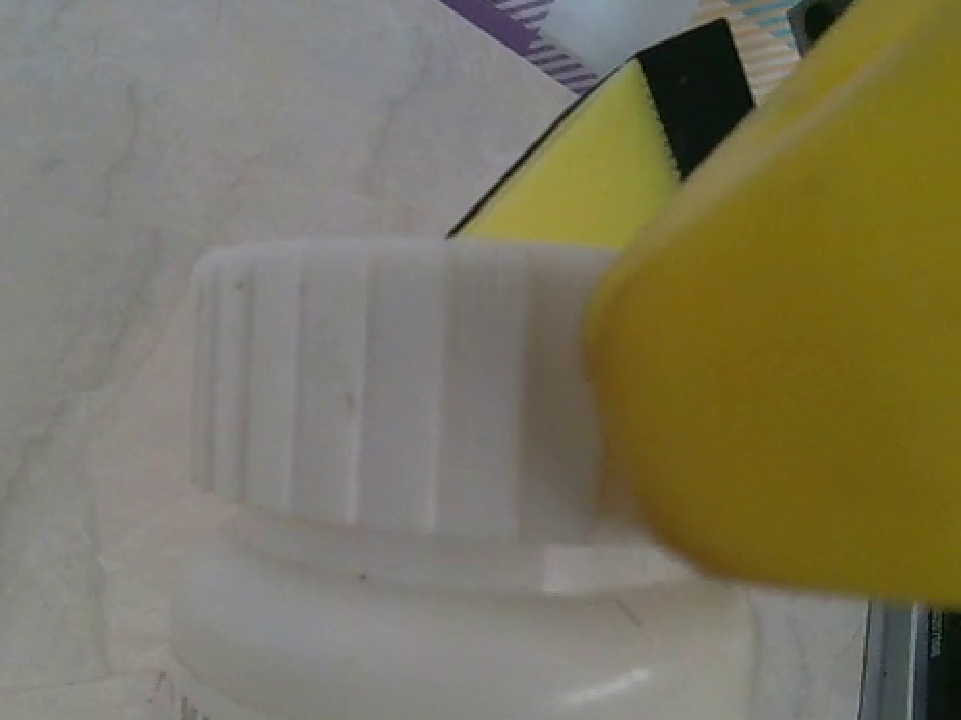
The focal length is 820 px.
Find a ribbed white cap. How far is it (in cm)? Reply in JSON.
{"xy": [393, 386], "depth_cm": 4.9}
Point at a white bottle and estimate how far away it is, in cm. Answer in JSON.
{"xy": [461, 714], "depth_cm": 4.9}
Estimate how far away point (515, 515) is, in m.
0.050
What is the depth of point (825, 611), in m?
0.407
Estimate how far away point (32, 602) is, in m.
0.270
